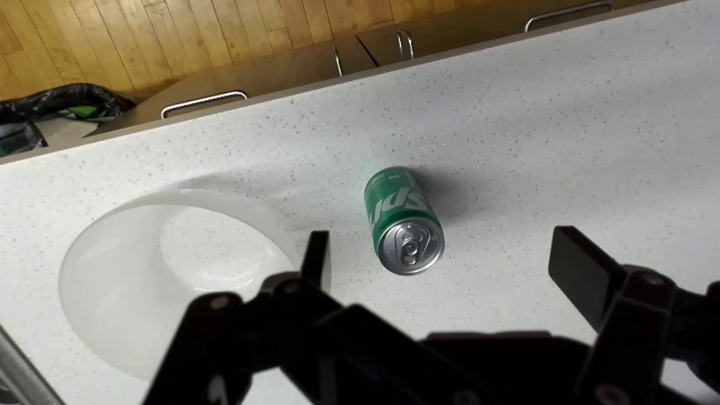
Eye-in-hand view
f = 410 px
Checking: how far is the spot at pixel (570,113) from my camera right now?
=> 0.401 m
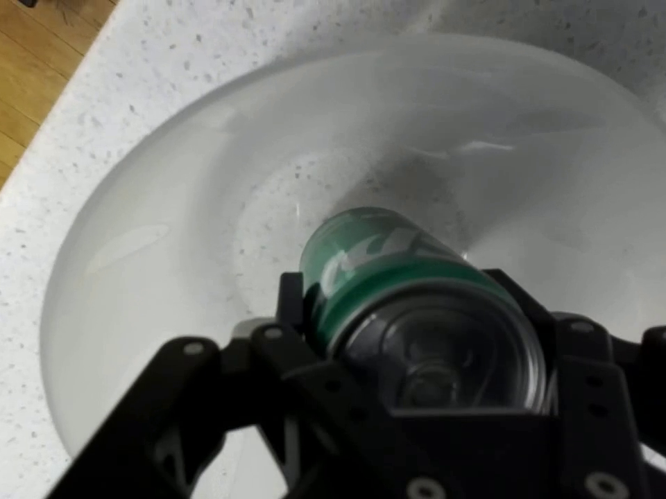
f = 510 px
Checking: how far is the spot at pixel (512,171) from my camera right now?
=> 0.215 m
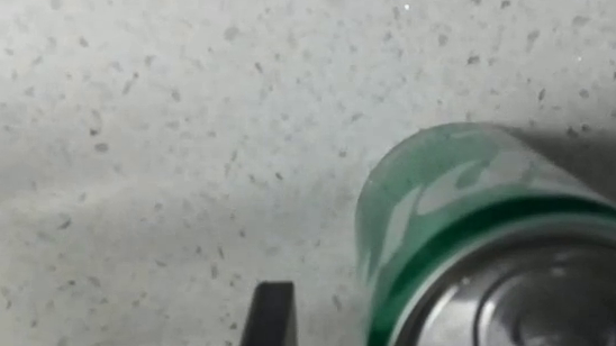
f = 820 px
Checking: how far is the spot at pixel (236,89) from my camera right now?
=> 0.222 m
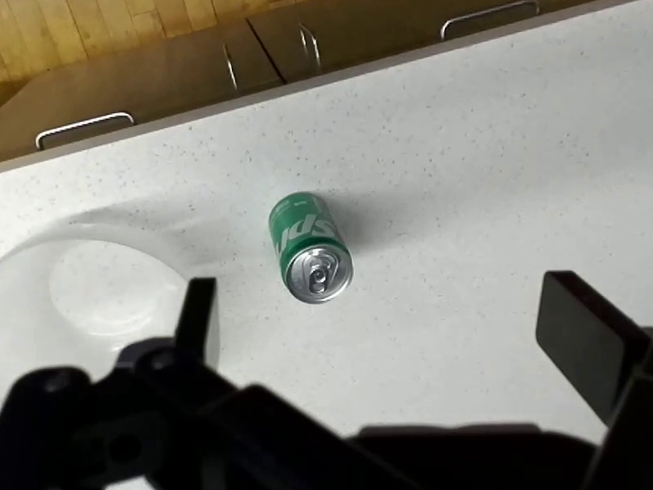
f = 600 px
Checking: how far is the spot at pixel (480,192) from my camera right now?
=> 0.591 m
